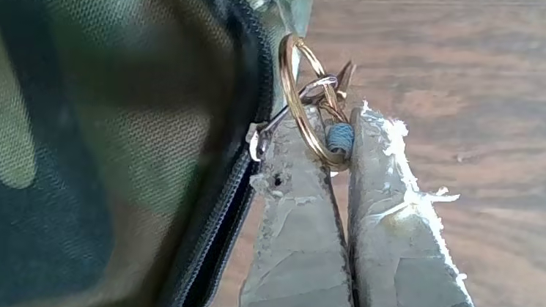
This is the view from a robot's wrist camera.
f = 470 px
Distance of the black zipper @ (234, 30) from the lens? (Unit: cm) Leave out the unit. Answer: 13.0
Can you measure point (4, 230) to point (473, 190)? (Unit: cm) Leave out the unit. Answer: 26.4
I need to know: is point (70, 167) nearer the camera than point (79, 43) is? Answer: Nope.
Tell me the distance between the camera and point (420, 110). (Unit: cm) Leave out the unit. Answer: 29.2
How far away from the viewer does point (108, 251) sit? (Unit: cm) Leave out the unit. Answer: 17.1
So how far away from us is point (4, 230) in this picture? (Unit: cm) Leave out the unit. Answer: 17.4
